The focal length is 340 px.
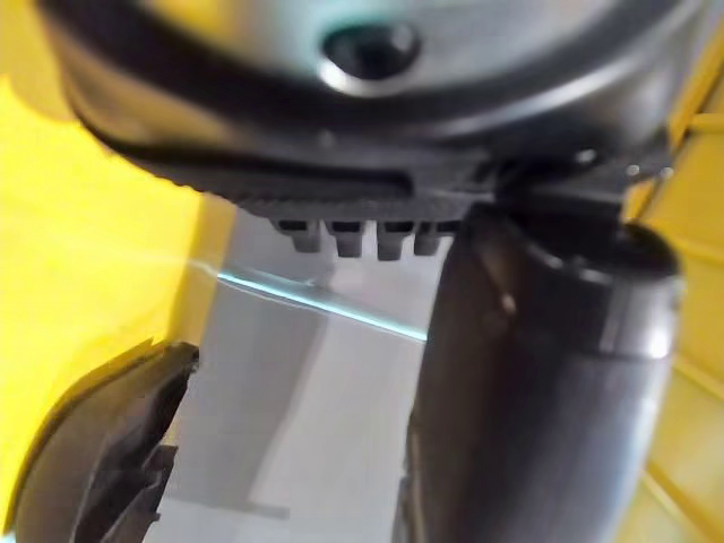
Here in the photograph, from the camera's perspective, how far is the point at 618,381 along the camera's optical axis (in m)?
0.049

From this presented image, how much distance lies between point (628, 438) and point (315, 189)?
6.5 cm

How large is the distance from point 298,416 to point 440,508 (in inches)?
27.59

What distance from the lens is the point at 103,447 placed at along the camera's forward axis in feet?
0.783

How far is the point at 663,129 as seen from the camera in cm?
5.4

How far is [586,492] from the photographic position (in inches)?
2.15

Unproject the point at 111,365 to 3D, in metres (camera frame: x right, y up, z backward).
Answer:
(-0.225, -0.065, -0.285)

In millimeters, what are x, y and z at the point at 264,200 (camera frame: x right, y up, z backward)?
(-22, 17, -66)

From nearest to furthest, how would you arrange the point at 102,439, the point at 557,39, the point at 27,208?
the point at 557,39
the point at 27,208
the point at 102,439

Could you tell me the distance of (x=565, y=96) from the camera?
4.8 centimetres

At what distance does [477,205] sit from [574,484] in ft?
0.162

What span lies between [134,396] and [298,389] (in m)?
0.449

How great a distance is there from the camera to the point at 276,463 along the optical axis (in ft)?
2.352

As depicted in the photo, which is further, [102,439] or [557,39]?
[102,439]

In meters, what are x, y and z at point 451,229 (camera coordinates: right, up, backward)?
(0.019, 0.015, -0.084)

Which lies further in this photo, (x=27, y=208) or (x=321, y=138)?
(x=27, y=208)

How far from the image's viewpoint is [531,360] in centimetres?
5.1

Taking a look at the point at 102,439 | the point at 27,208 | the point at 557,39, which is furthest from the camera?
the point at 102,439

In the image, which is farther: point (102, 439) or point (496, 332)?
point (102, 439)

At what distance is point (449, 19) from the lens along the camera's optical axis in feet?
0.143

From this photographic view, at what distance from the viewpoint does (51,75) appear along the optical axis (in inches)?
5.30

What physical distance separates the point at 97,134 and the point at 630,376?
9.0 cm
